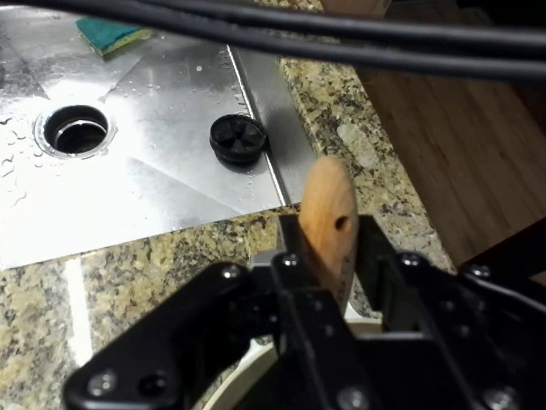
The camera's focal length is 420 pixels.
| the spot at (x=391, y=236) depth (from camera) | 17.3 inches |
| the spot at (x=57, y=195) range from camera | 22.1 inches |
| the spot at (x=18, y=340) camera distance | 13.2 inches |
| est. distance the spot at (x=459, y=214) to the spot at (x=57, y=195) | 53.1 inches |
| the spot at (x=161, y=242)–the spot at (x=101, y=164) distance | 10.4 inches |
